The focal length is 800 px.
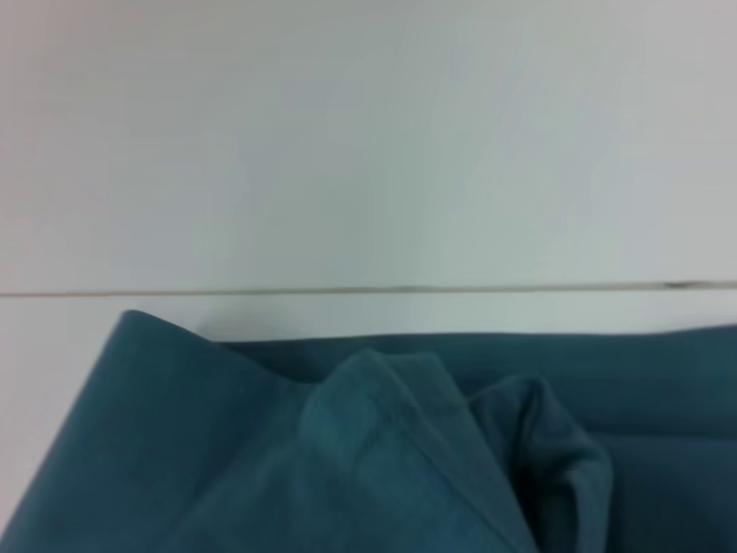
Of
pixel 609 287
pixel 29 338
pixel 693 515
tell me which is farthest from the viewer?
pixel 29 338

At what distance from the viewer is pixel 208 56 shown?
1.717ft

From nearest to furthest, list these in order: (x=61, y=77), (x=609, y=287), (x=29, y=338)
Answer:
(x=609, y=287) < (x=29, y=338) < (x=61, y=77)

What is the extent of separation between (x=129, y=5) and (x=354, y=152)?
28.6 cm

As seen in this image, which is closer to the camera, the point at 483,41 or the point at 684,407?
the point at 684,407

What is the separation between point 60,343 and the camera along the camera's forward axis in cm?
40.1

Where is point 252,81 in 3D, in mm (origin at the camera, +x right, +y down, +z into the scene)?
(-70, -118, 489)

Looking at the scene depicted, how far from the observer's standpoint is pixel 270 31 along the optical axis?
51.7 cm

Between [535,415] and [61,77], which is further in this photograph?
[61,77]

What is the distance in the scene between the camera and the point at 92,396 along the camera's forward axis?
30.9 centimetres

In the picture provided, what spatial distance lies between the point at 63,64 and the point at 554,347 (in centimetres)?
43.6

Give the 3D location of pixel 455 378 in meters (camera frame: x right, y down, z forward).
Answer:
(0.034, 0.040, 0.312)

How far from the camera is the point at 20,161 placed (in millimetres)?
519

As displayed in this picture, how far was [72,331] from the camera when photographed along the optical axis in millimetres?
403

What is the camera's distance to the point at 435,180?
38.5 cm

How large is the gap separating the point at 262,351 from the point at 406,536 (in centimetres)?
13.2

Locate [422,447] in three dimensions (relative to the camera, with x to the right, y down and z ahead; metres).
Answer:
(0.016, 0.052, 0.246)

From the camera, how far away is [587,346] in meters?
0.302

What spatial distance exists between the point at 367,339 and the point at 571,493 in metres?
0.115

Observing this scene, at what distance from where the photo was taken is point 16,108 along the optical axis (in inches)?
22.25

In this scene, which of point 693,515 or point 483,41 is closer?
point 693,515

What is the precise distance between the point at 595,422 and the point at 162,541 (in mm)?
153

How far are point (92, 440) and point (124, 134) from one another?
25.6 centimetres
